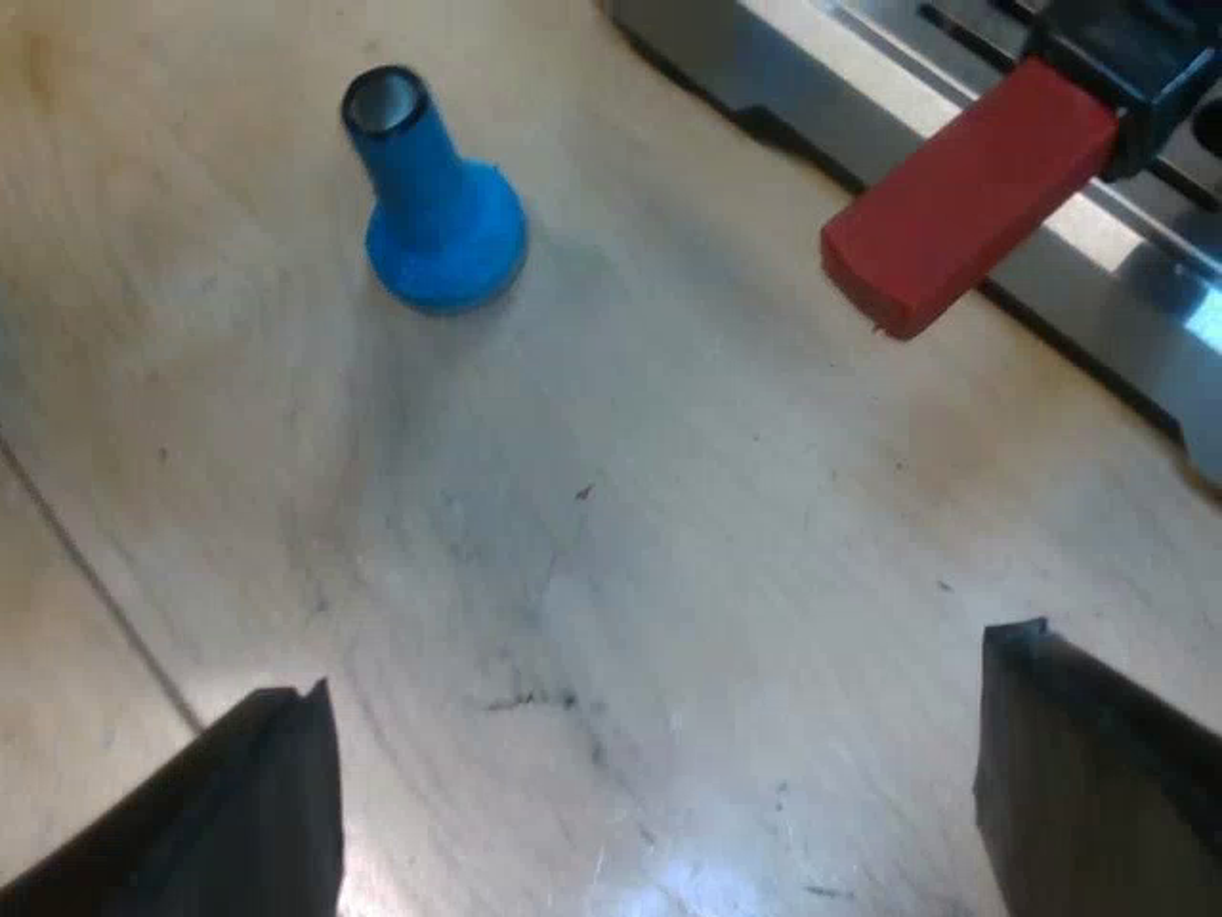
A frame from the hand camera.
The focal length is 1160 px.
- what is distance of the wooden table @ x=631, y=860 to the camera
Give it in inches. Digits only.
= 11.8
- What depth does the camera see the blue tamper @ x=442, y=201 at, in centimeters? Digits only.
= 34.0
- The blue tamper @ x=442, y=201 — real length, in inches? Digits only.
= 2.8
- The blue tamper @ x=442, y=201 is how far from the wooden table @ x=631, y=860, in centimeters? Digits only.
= 19.1
